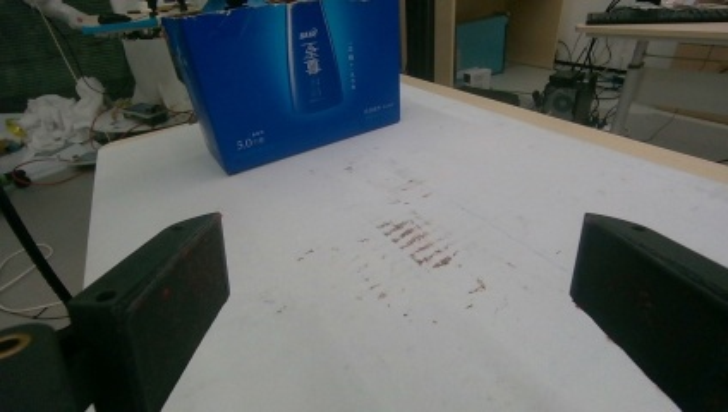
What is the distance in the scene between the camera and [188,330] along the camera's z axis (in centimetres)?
7.3

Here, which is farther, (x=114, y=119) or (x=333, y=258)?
(x=114, y=119)

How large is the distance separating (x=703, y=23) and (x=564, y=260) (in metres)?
1.331

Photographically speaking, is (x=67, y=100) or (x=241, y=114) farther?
(x=67, y=100)

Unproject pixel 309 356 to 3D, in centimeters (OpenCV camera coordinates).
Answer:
(-3.3, 9.4, 23.2)

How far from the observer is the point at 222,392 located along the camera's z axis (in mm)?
219

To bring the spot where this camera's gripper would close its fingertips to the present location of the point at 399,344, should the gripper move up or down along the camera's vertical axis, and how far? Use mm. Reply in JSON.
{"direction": "down", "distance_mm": 79}

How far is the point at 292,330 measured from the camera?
0.250 meters

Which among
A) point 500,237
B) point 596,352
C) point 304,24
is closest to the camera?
point 596,352

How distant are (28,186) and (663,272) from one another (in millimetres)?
3379

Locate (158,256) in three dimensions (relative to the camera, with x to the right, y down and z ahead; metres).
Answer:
(-0.038, 0.009, 0.068)

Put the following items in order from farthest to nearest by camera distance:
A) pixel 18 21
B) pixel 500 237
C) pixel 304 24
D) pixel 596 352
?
pixel 18 21 → pixel 304 24 → pixel 500 237 → pixel 596 352

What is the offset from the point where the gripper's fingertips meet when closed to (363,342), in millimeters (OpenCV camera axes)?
(-9, 80, 123)

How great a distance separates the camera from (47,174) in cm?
264.3

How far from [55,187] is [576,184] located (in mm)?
2972

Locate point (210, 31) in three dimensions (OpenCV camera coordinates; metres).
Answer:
(-0.156, -0.177, 0.378)

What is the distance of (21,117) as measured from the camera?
2804mm

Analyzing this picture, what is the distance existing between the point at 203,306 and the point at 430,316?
0.191 meters

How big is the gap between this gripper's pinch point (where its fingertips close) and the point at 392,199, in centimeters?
25.6

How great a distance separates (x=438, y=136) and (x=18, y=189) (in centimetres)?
311.3

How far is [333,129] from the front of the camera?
1.627ft

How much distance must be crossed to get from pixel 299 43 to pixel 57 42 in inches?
130.48

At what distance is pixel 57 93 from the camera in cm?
289.0

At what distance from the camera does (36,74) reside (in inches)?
109.94

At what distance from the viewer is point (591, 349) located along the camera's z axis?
212 millimetres

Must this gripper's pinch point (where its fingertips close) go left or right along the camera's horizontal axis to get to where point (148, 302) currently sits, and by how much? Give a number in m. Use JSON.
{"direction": "left", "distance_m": 0.044}

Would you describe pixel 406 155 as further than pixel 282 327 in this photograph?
Yes
